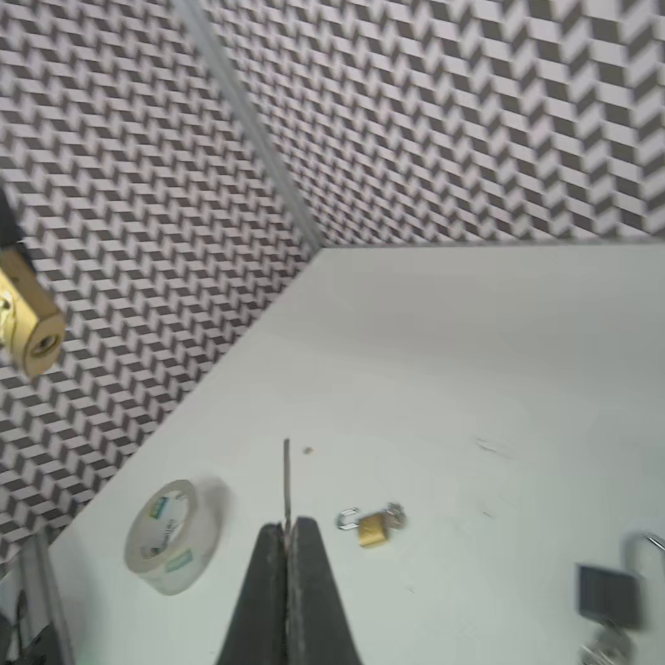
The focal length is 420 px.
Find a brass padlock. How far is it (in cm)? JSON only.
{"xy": [373, 528], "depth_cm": 39.1}
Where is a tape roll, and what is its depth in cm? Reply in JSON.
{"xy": [172, 568], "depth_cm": 45.5}
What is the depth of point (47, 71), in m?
0.660
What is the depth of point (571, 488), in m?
0.335
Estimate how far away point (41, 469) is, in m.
0.703
